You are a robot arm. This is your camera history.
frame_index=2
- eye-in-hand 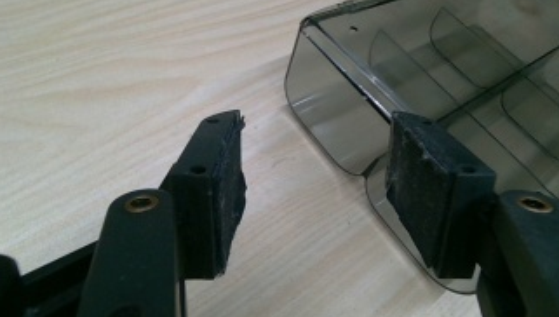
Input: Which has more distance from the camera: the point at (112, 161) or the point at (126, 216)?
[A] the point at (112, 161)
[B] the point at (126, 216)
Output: A
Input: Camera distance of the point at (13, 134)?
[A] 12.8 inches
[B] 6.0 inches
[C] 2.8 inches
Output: B
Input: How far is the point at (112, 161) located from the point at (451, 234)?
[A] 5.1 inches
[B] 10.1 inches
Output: A
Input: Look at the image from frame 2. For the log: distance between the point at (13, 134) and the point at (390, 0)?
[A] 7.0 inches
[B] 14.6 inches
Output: A
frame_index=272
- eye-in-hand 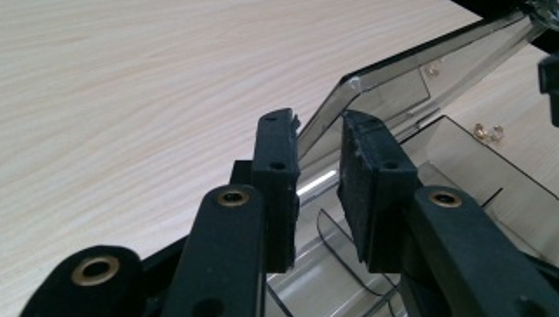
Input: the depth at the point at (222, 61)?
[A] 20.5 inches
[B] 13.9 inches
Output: B
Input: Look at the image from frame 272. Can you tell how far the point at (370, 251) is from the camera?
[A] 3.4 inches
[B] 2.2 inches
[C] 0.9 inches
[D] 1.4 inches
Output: A
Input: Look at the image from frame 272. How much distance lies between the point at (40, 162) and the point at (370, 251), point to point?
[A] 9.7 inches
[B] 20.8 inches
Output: A
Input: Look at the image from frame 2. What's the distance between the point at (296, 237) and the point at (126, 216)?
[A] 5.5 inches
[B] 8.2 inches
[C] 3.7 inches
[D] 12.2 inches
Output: C
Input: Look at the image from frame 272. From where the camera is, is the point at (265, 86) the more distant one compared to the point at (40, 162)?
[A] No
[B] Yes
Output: B
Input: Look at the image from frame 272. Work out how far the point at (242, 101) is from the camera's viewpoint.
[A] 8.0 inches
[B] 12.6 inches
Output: B
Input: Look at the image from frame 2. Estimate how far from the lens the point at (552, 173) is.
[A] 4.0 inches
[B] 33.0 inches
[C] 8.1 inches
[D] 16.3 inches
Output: C
